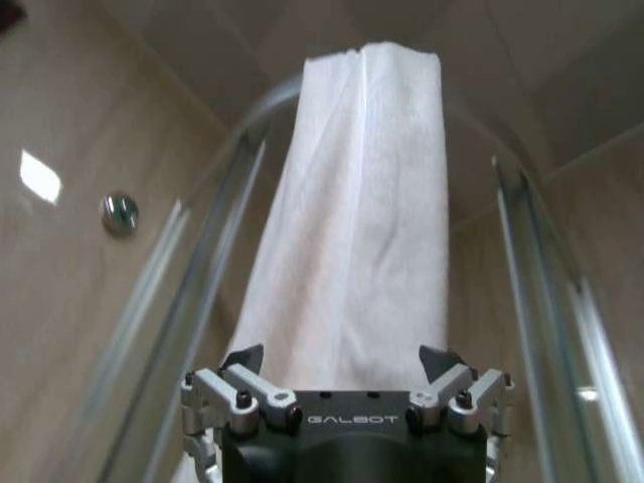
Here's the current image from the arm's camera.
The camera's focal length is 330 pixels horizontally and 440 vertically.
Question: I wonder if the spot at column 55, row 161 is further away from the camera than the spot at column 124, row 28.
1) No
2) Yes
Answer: 1) No

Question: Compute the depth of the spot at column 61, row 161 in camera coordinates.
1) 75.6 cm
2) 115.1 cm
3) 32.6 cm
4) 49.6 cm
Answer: 1) 75.6 cm

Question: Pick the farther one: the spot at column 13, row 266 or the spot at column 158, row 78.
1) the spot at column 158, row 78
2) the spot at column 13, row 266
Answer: 1) the spot at column 158, row 78

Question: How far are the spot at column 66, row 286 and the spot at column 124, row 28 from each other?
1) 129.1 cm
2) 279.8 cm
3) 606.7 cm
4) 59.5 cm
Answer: 4) 59.5 cm

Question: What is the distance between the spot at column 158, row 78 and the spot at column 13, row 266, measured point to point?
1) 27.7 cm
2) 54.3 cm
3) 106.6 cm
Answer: 2) 54.3 cm

